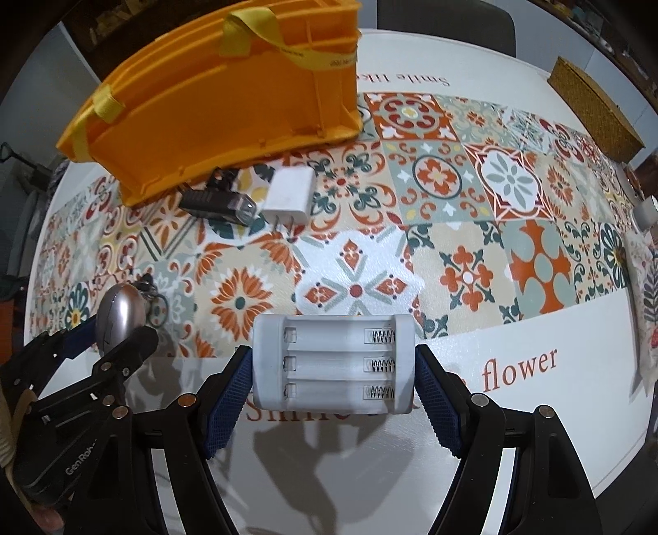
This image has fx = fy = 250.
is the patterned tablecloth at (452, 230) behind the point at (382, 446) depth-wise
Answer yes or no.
Yes.
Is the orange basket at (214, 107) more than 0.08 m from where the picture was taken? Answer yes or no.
Yes.
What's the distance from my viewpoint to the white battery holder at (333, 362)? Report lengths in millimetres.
112 mm.
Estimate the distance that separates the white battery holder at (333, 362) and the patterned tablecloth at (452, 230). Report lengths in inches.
6.1 in.
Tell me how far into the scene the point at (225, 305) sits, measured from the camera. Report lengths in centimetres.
19.4 cm.
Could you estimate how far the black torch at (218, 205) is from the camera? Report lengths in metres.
0.188 m.
